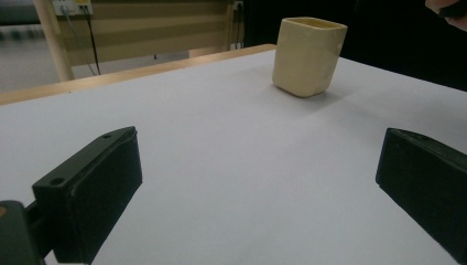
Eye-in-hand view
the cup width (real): 97 millimetres
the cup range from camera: 345 millimetres
